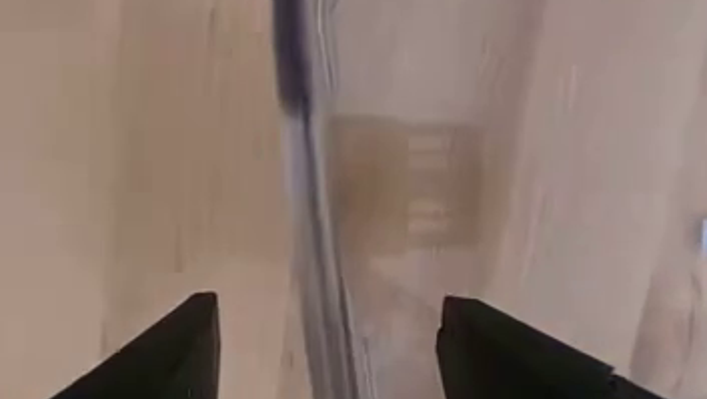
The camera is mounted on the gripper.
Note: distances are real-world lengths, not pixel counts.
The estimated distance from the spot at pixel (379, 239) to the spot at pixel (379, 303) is 0.7 in.
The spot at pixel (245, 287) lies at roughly 6.8 in from the camera.
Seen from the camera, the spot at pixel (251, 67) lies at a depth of 6.2 in.
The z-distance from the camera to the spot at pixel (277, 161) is 6.5 in.
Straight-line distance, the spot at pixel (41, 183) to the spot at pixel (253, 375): 3.1 in.
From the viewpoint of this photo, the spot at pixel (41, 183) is 6.2 in away.
